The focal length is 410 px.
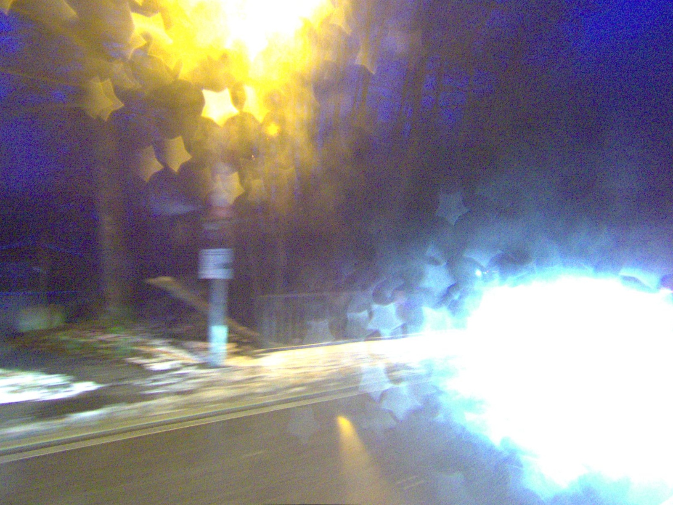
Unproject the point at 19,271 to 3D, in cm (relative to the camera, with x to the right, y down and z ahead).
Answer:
(-2361, 137, 2951)

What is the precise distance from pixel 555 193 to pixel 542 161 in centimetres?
131

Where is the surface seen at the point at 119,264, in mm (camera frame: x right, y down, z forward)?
(-4850, 252, 8975)

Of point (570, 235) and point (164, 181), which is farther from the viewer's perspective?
point (164, 181)

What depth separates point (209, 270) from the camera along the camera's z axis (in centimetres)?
602

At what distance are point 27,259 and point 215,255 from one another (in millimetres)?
32011

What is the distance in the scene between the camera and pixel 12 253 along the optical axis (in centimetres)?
2955

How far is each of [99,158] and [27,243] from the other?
30476 mm

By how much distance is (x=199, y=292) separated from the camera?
8.41 metres

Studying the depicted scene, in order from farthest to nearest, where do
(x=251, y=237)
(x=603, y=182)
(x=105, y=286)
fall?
(x=603, y=182), (x=251, y=237), (x=105, y=286)

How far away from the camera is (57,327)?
826cm

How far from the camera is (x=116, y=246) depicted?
8.84 m

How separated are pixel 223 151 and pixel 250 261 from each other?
30.6ft

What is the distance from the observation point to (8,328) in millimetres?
8244

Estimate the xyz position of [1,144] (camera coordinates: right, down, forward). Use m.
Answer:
(-9.90, -3.06, 11.72)

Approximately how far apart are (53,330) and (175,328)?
91.5 inches

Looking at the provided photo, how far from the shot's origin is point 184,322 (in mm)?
9617

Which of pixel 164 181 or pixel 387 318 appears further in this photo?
pixel 164 181

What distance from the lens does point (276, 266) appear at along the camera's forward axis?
14.6m

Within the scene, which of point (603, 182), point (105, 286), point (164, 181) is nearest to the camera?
point (105, 286)

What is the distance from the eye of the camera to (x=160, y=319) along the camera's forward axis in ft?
33.2

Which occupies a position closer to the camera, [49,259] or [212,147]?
[212,147]

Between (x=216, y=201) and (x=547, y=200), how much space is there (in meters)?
14.7
